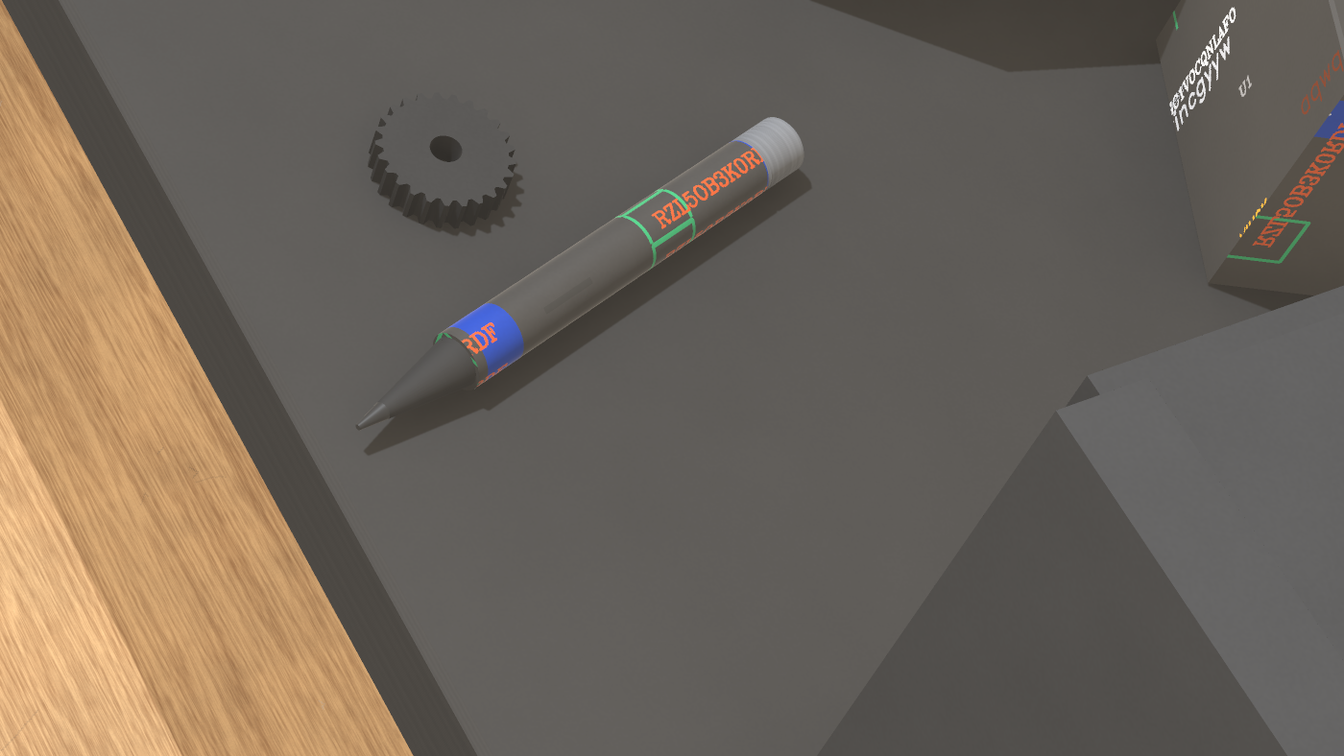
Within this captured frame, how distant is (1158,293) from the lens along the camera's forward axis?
679 mm

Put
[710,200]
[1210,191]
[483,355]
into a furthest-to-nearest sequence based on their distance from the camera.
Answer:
1. [1210,191]
2. [710,200]
3. [483,355]

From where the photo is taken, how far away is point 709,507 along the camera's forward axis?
0.611m

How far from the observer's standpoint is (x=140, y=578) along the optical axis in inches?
53.10

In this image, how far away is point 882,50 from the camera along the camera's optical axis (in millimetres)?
697

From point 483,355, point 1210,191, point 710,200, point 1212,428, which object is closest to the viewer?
point 1212,428

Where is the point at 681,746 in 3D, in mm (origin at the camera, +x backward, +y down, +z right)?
(-577, 70, 2)

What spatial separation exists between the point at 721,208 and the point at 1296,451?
24.8 cm

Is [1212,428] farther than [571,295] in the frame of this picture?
No

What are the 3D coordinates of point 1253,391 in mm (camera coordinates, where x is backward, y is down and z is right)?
(-415, 2, 80)

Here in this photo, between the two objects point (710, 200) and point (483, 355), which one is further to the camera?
point (710, 200)

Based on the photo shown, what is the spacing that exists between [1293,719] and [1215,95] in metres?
0.326

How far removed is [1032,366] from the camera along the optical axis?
2.152 ft

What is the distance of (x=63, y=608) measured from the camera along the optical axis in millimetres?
1329

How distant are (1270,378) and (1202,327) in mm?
262

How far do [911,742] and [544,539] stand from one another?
153 millimetres

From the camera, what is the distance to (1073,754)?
1.381ft

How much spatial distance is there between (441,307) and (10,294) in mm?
837

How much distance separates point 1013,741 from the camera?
1.420ft

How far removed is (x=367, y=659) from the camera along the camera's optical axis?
0.598m

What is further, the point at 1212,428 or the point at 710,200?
the point at 710,200

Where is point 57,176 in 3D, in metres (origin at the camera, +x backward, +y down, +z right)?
(-1.460, -0.098, -0.297)

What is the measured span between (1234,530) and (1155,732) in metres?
0.029
